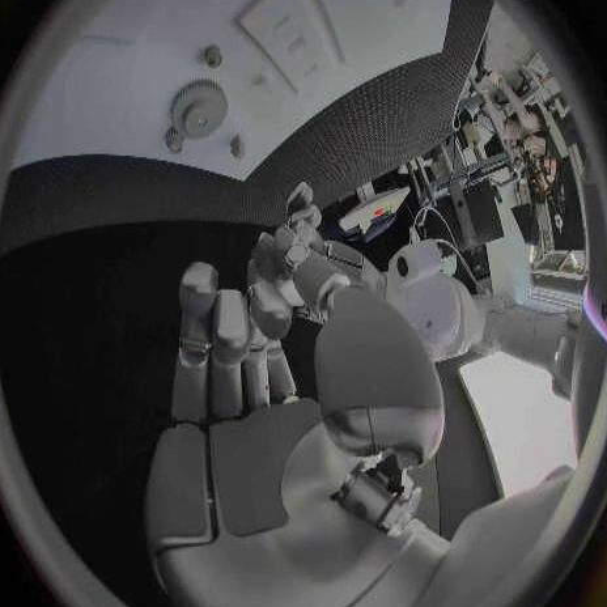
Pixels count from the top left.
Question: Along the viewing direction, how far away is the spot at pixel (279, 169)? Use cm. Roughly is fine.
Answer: approx. 32 centimetres

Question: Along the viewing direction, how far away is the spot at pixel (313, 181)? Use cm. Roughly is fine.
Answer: approx. 42 centimetres

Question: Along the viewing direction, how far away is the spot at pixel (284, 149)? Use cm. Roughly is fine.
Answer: approx. 27 centimetres

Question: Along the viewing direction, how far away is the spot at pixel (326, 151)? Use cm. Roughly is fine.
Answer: approx. 32 centimetres

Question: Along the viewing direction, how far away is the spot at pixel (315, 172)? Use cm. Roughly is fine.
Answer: approx. 39 centimetres

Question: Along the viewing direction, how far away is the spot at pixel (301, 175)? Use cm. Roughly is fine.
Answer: approx. 38 centimetres

